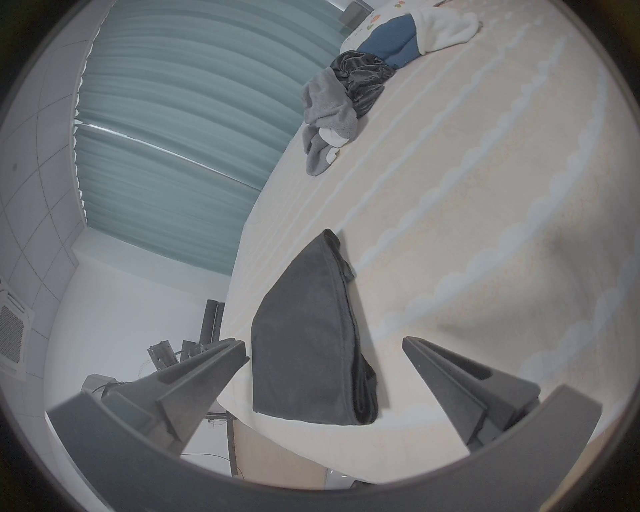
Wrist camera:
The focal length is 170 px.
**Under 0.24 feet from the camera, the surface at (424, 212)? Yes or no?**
No

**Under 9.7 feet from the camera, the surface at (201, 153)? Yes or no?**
Yes

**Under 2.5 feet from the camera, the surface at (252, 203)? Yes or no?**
No

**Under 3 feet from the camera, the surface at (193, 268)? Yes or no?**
No

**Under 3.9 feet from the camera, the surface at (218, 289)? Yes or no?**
No

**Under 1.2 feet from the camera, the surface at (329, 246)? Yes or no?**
Yes

